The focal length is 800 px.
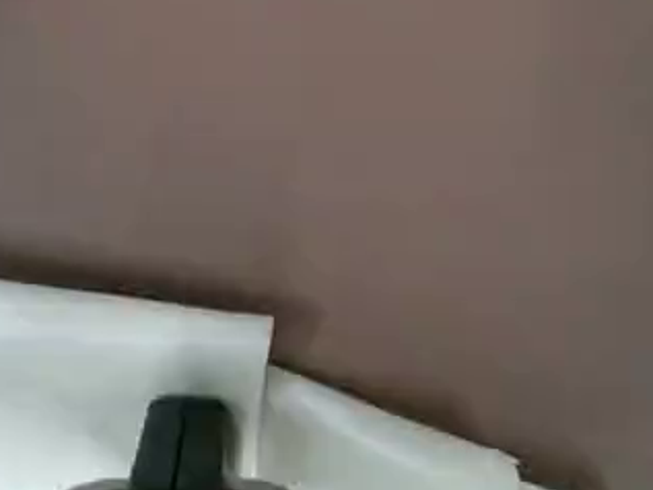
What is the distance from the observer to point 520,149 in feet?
0.524

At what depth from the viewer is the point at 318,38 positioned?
6.26 inches

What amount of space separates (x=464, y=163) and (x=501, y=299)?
0.027 meters

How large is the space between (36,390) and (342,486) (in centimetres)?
5.9

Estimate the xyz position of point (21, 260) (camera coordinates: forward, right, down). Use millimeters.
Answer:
(162, -63, 3)

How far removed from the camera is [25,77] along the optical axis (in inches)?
6.30

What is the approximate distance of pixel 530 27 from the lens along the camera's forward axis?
0.159 metres

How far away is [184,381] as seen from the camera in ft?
0.482

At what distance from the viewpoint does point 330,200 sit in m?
0.160

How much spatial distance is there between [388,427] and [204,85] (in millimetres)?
75

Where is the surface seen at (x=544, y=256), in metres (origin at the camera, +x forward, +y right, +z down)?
(0.161, 0.042, 0.002)

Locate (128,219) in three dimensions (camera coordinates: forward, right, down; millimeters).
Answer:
(161, -41, -5)

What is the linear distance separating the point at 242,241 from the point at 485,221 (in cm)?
4.8

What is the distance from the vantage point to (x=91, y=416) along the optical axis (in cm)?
14.9

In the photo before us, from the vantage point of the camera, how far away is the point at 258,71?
159 mm

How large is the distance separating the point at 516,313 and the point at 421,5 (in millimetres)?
63

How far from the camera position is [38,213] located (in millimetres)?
161

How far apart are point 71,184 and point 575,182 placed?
101mm
